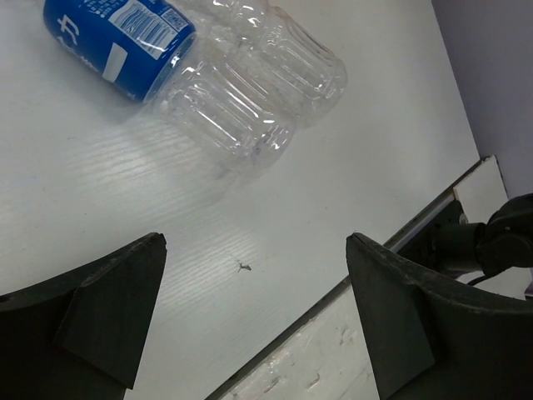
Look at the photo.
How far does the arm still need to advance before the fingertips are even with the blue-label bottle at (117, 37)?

About 0.11 m

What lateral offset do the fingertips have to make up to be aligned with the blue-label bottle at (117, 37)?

Left: 0.08 m

